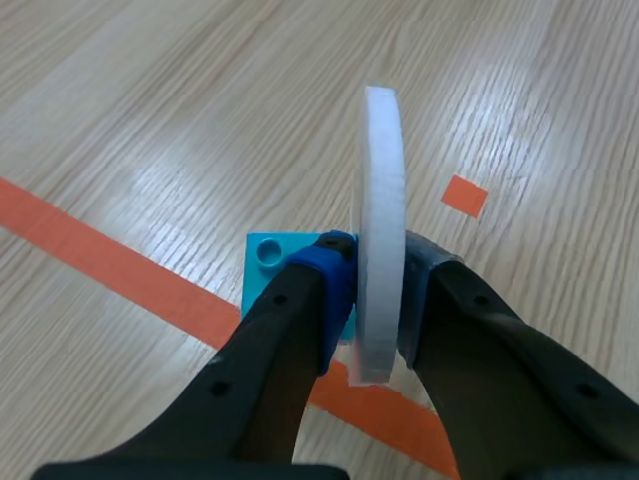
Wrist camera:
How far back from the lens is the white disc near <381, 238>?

9.3 centimeters

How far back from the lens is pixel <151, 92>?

26.9 centimeters

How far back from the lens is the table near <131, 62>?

27.9 centimeters

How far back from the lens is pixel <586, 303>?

21.7 centimeters

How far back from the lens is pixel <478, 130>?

26.2 centimeters

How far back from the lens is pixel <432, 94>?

27.4 centimeters

